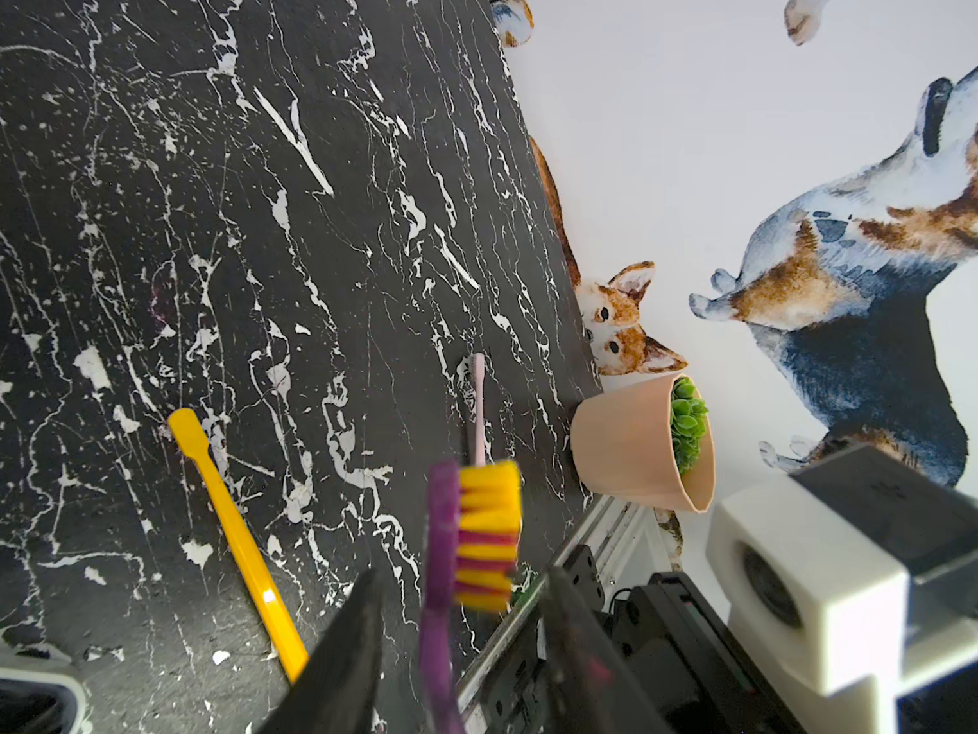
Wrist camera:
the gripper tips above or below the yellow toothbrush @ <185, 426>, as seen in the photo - Below.
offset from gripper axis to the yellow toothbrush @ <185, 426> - 14.8 cm to the left, 5.0 cm down.
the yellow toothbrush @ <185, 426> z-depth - 22.8 cm.
